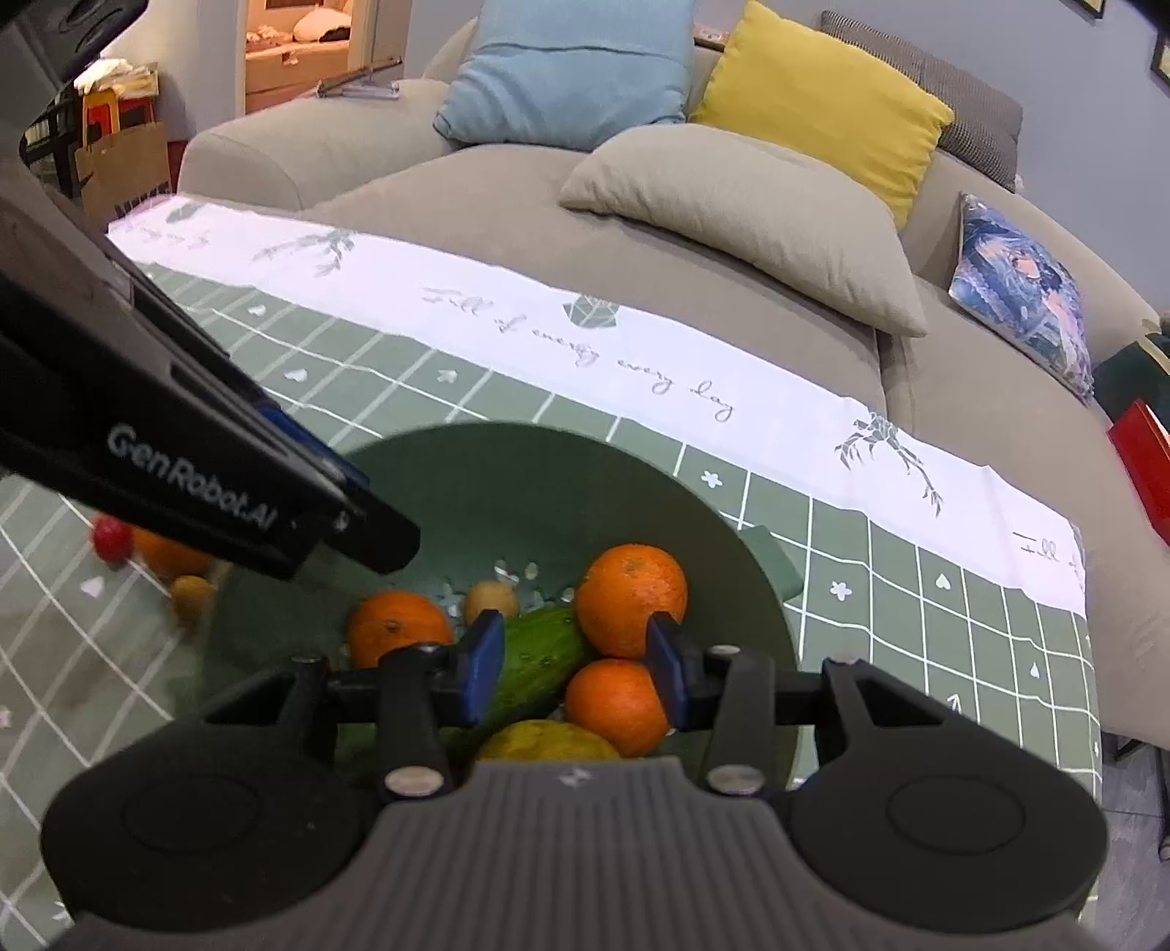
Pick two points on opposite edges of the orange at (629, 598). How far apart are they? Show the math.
Actual size ≈ 4.5 cm
Edges: (586, 637), (673, 559)
Size in pixels = √((673 − 586)² + (637 − 559)²) = 117 px
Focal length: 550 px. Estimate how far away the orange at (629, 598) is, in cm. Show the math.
Distance = focal length × actual size ÷ size in pixels = 550 × 4.5 ÷ 117 = 21.2 cm
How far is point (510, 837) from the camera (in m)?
0.047
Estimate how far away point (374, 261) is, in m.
0.457
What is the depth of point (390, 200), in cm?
57.3
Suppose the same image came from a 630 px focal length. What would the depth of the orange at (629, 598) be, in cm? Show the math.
Distance = focal length × actual size ÷ size in pixels = 630 × 4.5 ÷ 117 = 24.2 cm
